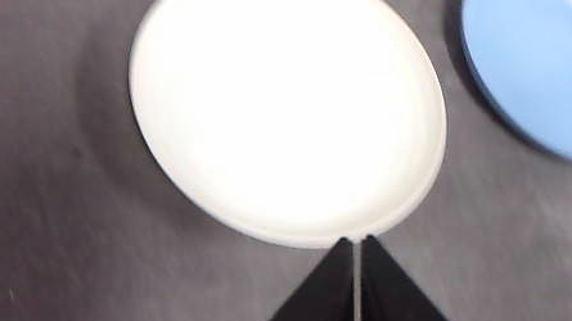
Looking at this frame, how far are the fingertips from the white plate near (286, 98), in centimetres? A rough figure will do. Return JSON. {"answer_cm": 27}
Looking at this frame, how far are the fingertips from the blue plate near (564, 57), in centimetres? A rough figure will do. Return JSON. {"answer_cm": 43}
